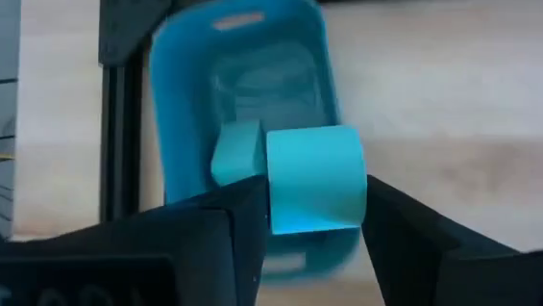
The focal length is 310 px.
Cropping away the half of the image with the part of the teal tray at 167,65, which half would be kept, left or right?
right
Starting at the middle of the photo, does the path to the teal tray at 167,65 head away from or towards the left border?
towards
